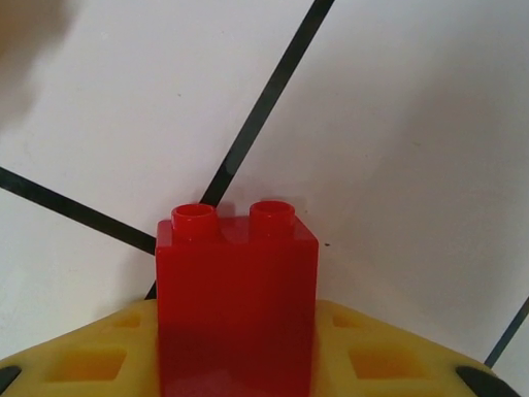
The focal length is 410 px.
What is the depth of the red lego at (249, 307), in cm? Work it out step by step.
True span ≈ 3.0 cm
Edge pixels: (158, 310), (314, 305)
Span in pixels = √((314 − 158)² + (310 − 305)²) = 156 px
Depth = focal length × true span / span in pixels = 410 × 3.0 / 156 = 7.9 cm
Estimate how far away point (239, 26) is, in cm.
8.3
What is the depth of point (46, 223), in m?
0.084
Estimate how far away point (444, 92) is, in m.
0.096
